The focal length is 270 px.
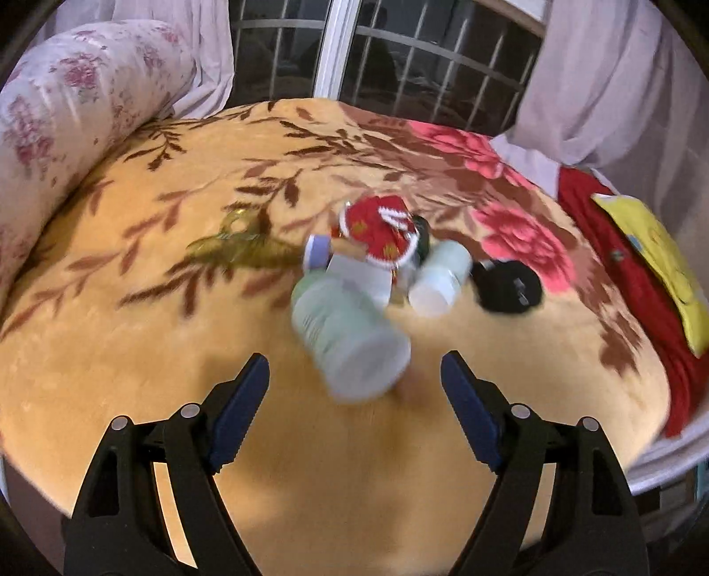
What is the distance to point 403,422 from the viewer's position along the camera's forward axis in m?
0.133

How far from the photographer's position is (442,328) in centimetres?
21.4

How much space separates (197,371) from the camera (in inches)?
5.21

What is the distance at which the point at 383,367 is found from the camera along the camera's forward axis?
0.130m

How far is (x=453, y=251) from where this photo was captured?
23.0 centimetres

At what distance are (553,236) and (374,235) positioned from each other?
35.8 centimetres

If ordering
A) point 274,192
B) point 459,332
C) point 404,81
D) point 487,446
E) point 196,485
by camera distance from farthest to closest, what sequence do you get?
1. point 404,81
2. point 274,192
3. point 459,332
4. point 487,446
5. point 196,485

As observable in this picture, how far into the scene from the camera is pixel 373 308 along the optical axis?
0.143 meters

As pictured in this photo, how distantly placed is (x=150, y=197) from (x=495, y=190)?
1.741 ft

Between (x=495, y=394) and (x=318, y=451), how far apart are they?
0.087m

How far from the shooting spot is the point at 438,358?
19.1cm

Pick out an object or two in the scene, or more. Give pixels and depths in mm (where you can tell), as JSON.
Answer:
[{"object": "yellow cushion", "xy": [656, 257]}, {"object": "flowered bolster", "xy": [67, 115]}, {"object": "pale green plastic bottle", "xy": [350, 341], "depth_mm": 123}, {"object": "yellow-orange flowered blanket", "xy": [133, 337], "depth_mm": 132}, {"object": "barred window", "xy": [399, 58]}]

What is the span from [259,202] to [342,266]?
12.3 cm

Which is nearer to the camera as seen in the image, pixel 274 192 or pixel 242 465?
pixel 242 465

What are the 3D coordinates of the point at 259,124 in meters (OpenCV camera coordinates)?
(-0.170, -0.287, 0.394)

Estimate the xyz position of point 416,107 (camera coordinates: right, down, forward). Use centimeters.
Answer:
(16.1, -48.3, 60.0)

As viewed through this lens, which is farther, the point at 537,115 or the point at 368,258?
the point at 537,115

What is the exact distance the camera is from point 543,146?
0.451 m
